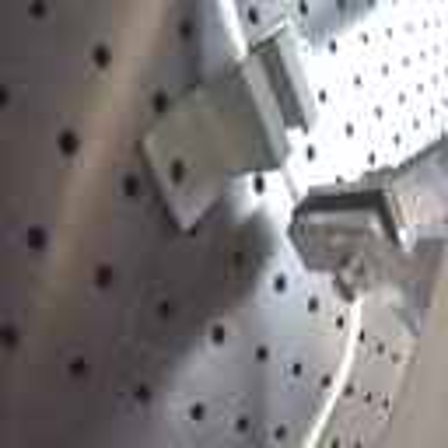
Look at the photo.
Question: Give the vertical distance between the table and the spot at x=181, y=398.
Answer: approximately 0.0cm

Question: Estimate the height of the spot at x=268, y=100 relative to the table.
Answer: approximately 2.8cm

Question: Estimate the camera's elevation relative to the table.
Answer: approximately 11.6cm

